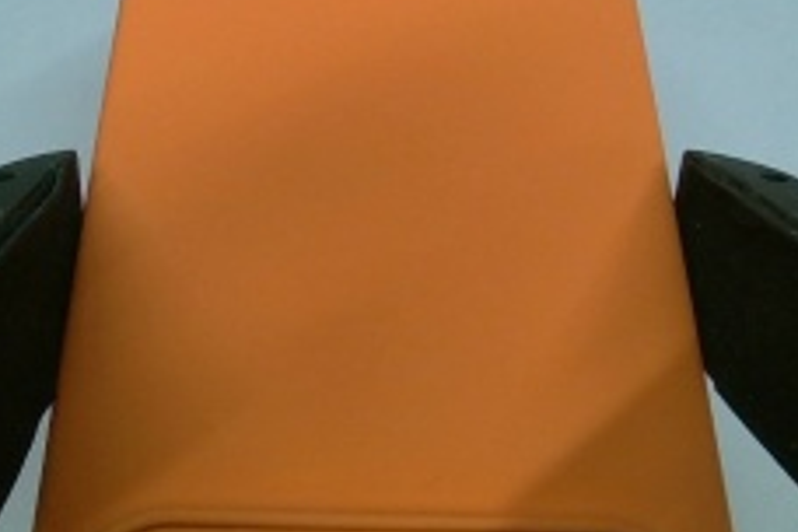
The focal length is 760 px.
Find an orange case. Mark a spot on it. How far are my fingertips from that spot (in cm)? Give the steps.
Where the fingertips would meet: at (396, 209), depth ≈ 11.2 cm
Orange case: at (383, 414), depth ≈ 7.9 cm
Ahead = object depth − fingertip depth = 7.9 − 11.2 = -3.3 cm
Right of the fingertips ≈ -0.4 cm
Down from the fingertips ≈ 2.1 cm
Straight-line distance = √(ahead² + right² + down²) = √((-3.3)² + (-0.4)² + 2.1²) = 3.9 cm
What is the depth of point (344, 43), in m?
0.098
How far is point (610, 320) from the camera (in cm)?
8.5
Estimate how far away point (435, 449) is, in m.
0.078
